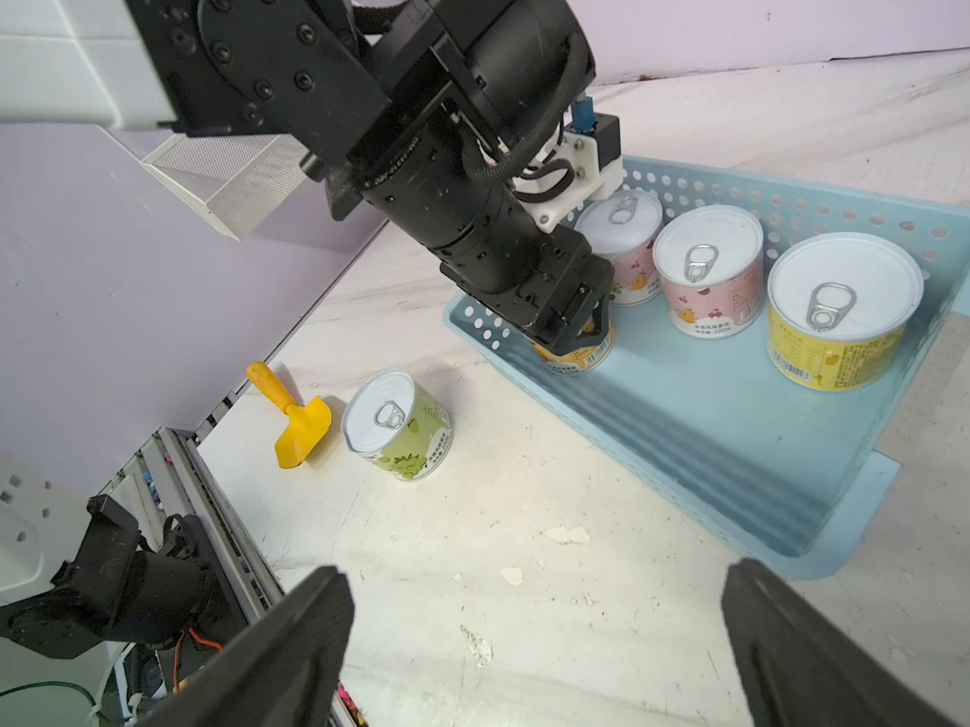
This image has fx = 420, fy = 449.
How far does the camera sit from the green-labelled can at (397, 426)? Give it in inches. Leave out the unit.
13.3
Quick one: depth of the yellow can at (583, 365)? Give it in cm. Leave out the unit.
35.0
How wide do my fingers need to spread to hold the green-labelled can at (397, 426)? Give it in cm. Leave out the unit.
9.4
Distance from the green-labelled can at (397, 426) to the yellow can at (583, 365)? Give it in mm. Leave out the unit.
159
